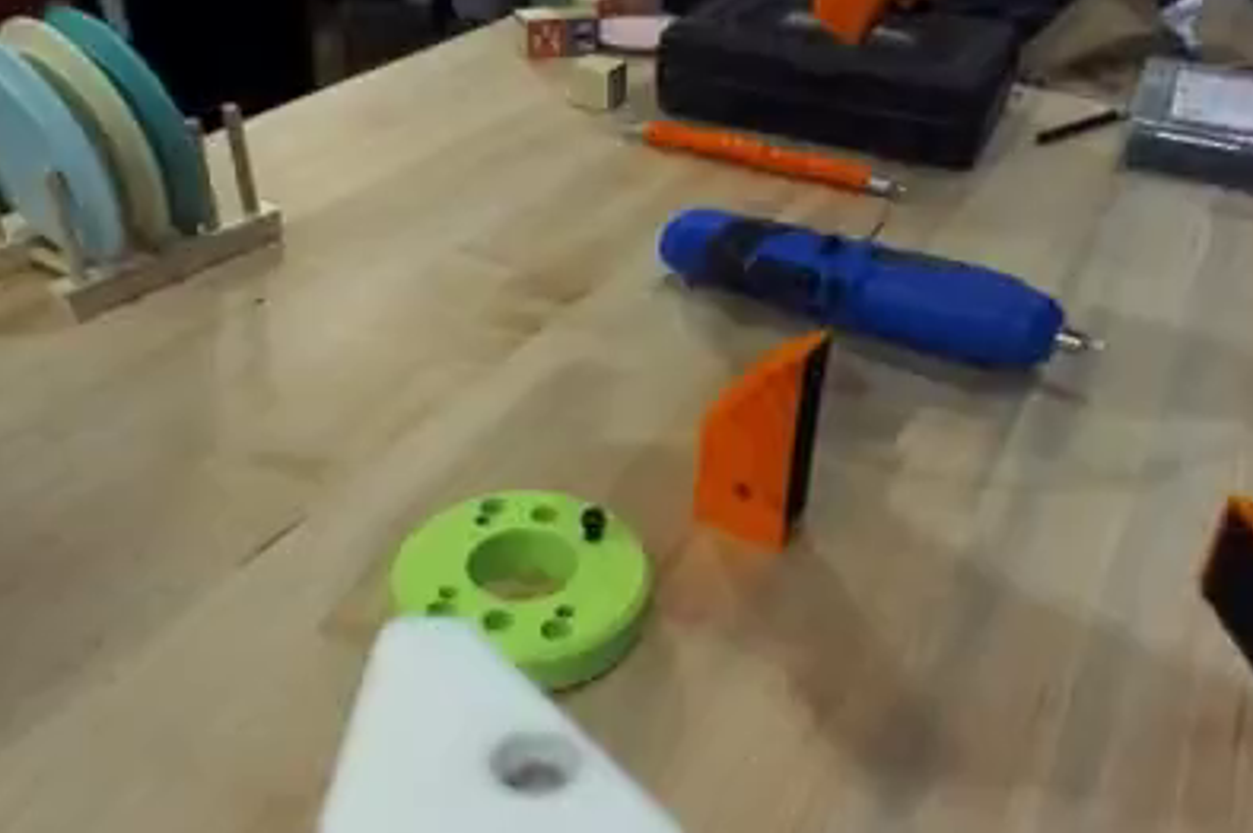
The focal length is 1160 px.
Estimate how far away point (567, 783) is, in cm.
13.5
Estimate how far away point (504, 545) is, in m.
0.41
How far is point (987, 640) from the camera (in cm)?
41.3
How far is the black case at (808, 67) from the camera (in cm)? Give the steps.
Physical size ≈ 23.7 cm
Edge pixels: (662, 44), (1004, 99)
Apparent size = √((1004 − 662)² + (99 − 44)²) = 346 px
Depth = focal length × physical size ÷ apparent size = 1160 × 23.7 ÷ 346 = 79.5 cm
